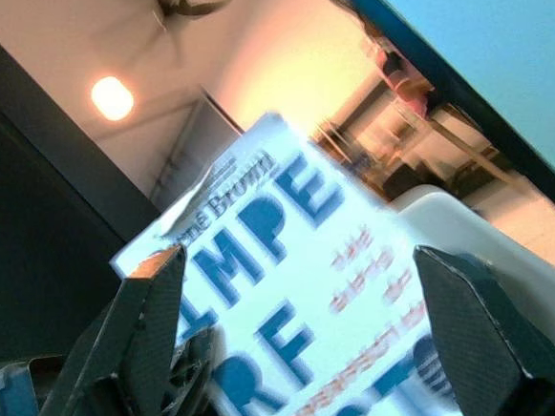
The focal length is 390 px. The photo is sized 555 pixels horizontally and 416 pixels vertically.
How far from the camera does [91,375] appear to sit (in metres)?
0.07

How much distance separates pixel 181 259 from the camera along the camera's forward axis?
110 millimetres

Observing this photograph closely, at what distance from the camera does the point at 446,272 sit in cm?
9.3

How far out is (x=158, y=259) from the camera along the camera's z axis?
0.336ft

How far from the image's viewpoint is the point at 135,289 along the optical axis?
8.2 cm

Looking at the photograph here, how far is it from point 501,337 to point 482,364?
0.01 m

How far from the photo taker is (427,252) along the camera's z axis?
106 mm

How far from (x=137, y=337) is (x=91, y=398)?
1.2 cm

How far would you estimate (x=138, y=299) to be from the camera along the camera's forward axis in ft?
0.26

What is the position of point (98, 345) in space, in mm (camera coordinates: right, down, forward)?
(-33, 25, 70)

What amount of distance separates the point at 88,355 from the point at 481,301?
7.6cm

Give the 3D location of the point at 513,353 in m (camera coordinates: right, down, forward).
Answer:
(0.042, 0.026, 0.070)

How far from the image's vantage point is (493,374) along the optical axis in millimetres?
75

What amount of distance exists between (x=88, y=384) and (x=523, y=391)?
0.245ft

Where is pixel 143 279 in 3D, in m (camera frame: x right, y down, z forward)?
(-0.030, 0.016, 0.085)

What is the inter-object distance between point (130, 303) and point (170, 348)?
22 millimetres

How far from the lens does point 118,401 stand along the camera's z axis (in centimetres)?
6.7
